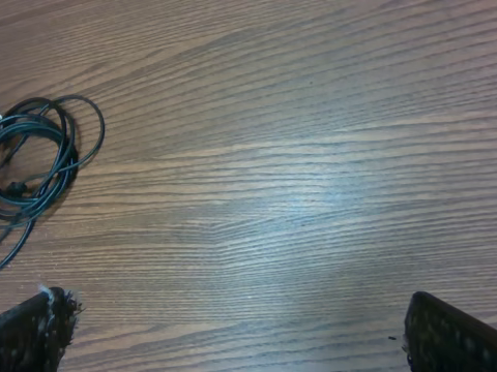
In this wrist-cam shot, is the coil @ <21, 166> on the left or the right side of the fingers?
Pretty sure it's left.
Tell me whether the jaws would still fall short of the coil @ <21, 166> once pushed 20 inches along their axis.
No.
